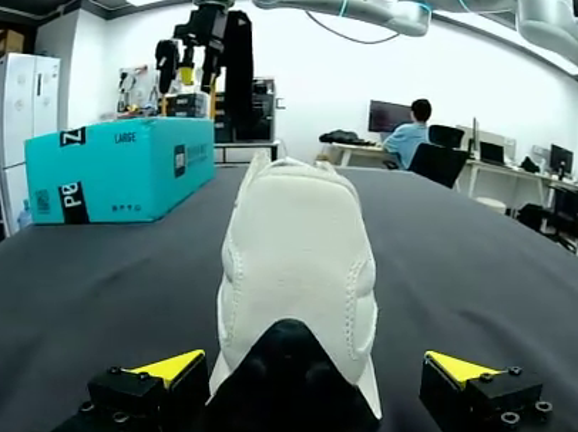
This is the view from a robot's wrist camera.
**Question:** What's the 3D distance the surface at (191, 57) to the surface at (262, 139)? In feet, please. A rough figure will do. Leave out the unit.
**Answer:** 8

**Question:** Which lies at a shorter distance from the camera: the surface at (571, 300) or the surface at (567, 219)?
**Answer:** surface at (571, 300)

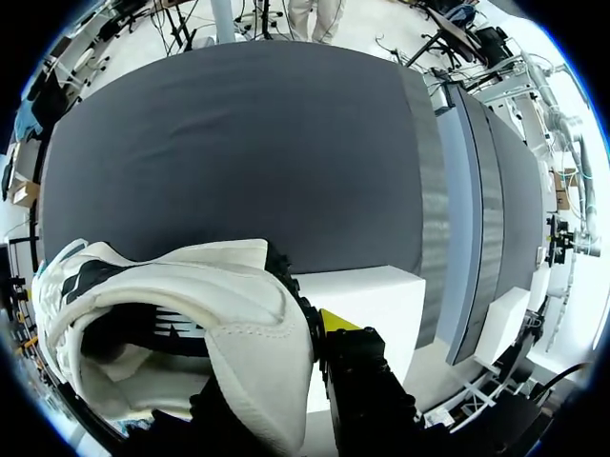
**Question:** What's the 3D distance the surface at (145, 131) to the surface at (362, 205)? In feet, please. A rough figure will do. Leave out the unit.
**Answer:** 2

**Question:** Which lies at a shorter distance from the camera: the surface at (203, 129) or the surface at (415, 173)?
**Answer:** surface at (203, 129)

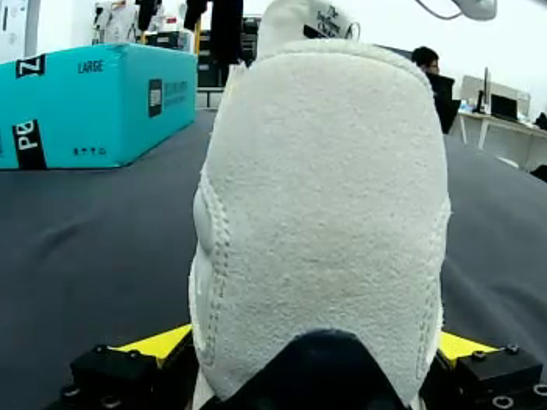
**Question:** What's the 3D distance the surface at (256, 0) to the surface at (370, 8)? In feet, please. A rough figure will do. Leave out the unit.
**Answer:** 4

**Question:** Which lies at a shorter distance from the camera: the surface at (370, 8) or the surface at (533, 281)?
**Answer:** surface at (533, 281)

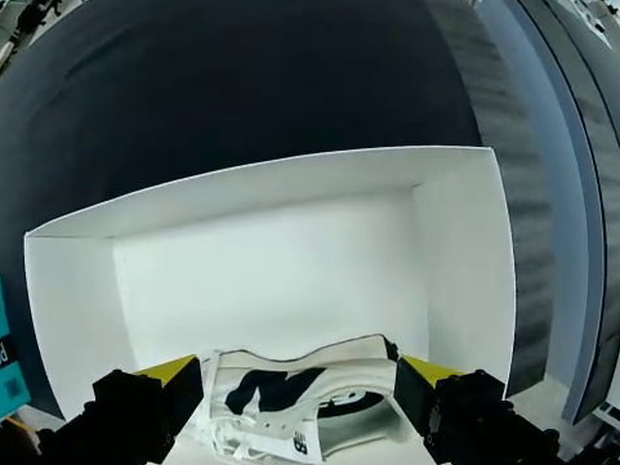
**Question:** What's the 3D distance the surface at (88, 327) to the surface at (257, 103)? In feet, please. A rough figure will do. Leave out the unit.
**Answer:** 1

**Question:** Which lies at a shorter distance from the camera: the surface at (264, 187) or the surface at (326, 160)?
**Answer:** surface at (326, 160)

